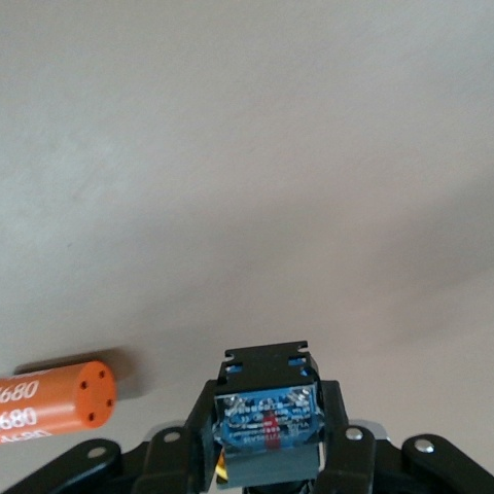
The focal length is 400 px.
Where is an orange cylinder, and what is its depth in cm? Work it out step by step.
Location: (40, 398)
Edges: (34, 371), (46, 437)
Apparent span = √((46 − 34)² + (437 − 371)²) = 67 px
Actual span ≈ 4.5 cm
Depth = focal length × actual span ÷ apparent span = 400 × 4.5 ÷ 67 = 26.9 cm
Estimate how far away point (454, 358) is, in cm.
27.9
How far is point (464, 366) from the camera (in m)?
0.281
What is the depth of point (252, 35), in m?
0.216
